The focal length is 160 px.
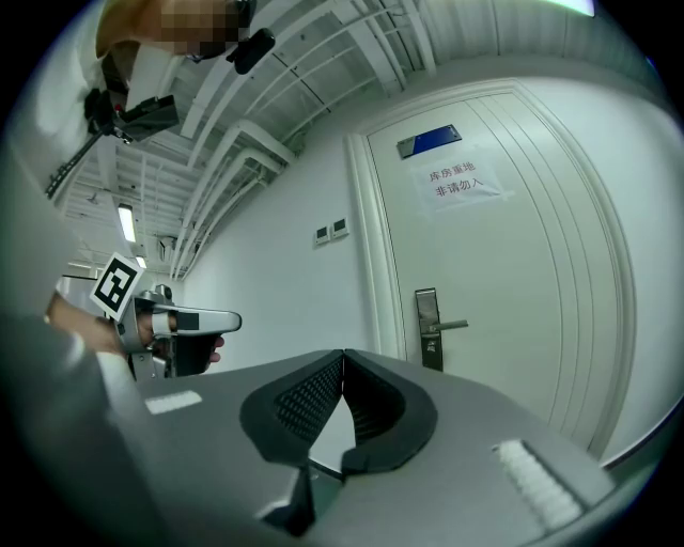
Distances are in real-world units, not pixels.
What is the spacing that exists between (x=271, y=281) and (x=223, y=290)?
0.993 metres

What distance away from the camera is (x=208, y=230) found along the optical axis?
1.693 metres

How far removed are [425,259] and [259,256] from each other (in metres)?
1.096

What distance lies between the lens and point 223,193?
1373 mm

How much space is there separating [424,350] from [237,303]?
1.457 m

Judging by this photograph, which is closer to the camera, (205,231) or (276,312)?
(276,312)

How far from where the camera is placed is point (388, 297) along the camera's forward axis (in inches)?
22.88

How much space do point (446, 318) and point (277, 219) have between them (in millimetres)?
1105

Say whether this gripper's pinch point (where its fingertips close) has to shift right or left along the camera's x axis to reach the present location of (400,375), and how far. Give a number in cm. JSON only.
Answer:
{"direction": "right", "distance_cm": 3.5}

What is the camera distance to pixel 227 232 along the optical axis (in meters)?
1.631

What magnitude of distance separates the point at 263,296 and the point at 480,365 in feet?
3.953

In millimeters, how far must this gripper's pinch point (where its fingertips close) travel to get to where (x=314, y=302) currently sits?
699

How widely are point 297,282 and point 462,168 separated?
92.0 cm

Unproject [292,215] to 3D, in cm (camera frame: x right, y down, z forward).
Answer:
(-31.9, -35.0, 95.3)

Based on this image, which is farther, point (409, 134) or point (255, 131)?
point (255, 131)

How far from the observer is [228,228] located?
163.5 cm

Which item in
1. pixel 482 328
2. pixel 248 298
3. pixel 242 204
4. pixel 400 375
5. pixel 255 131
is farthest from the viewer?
pixel 242 204

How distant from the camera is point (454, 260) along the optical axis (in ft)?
1.556

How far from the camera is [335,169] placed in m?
0.800

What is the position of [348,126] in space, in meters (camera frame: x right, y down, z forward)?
(0.033, -0.877, 0.784)

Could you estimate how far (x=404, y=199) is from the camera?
58.7 cm

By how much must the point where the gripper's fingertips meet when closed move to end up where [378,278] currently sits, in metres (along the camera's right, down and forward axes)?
(0.141, -0.027, 0.495)

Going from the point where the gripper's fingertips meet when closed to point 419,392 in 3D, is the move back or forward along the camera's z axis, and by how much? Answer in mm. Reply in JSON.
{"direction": "back", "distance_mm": 51}

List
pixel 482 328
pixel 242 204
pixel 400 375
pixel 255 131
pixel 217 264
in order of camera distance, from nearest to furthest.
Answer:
pixel 400 375 → pixel 482 328 → pixel 255 131 → pixel 242 204 → pixel 217 264

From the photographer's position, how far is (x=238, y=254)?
1.345 m

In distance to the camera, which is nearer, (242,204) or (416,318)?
(416,318)

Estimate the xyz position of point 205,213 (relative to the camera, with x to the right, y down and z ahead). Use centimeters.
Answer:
(-145.9, -61.8, 135.2)
